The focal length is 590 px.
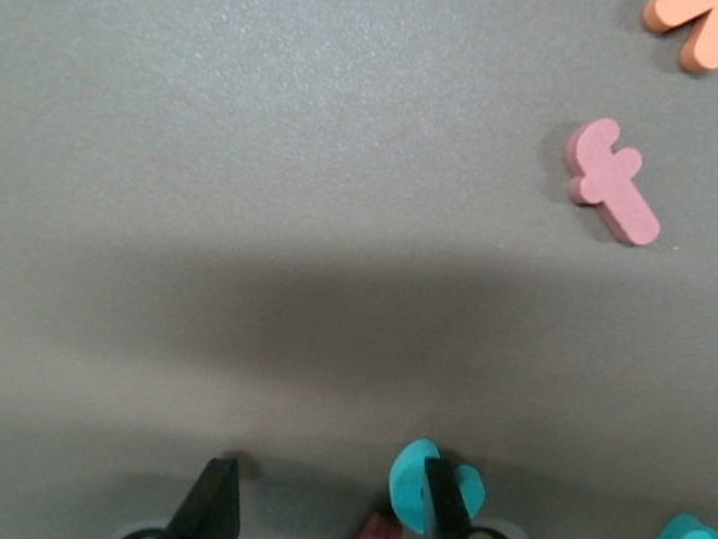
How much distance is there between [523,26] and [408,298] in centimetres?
7.4

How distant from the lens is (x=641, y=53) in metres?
0.145

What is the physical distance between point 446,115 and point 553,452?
0.096 m

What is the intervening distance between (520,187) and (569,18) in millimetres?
43

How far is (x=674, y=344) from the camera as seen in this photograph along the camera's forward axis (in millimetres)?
157

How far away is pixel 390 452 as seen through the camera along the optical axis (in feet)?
0.526

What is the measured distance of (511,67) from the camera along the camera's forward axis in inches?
5.70

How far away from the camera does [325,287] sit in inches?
6.01

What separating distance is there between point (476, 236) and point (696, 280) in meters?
0.060

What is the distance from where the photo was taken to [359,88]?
14.5 cm

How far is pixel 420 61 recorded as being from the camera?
0.144m

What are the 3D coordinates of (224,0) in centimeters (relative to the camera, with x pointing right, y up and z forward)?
(-3.3, 6.5, 14.1)

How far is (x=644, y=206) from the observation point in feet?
0.471

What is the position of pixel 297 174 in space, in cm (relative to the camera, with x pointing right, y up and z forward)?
(-1.6, 2.4, 14.8)

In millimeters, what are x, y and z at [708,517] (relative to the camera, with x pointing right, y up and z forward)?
(100, -71, 165)

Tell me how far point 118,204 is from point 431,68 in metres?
0.086

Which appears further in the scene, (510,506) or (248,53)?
(510,506)

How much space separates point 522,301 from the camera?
0.505 feet

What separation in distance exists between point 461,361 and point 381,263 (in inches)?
1.35
